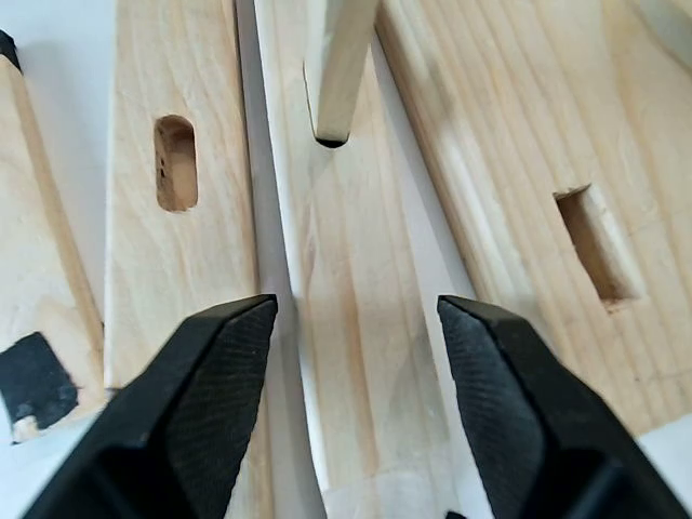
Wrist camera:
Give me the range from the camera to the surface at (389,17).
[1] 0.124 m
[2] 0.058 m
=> 1
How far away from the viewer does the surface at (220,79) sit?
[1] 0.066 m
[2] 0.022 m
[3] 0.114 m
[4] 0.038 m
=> 3
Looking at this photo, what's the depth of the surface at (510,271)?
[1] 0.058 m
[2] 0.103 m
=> 2
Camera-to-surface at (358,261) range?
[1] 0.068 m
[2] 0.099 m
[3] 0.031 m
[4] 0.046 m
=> 2
